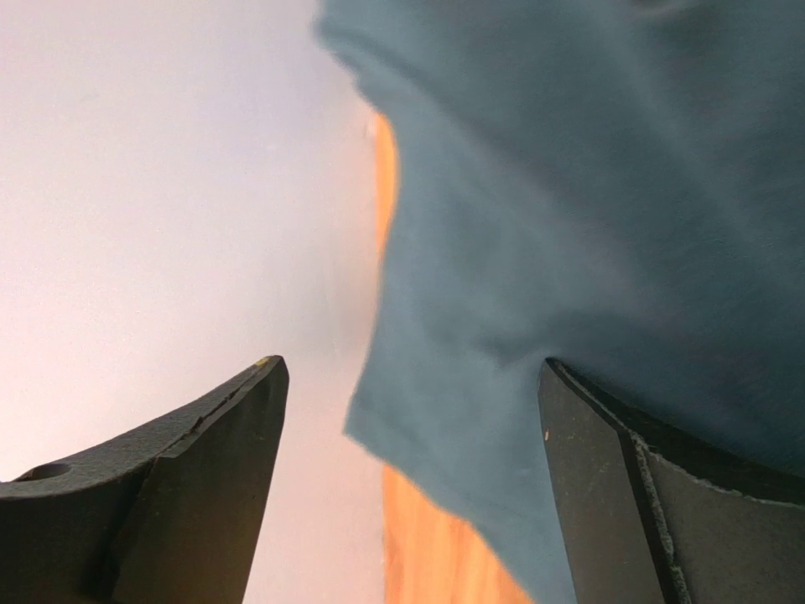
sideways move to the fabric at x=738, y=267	right 62 millimeters
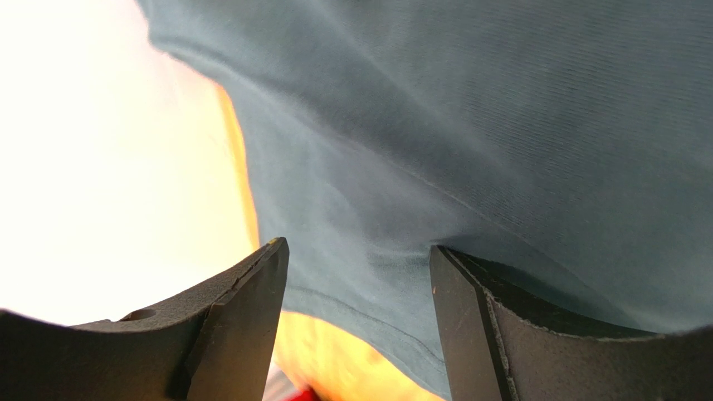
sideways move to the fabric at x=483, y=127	right 37 millimeters
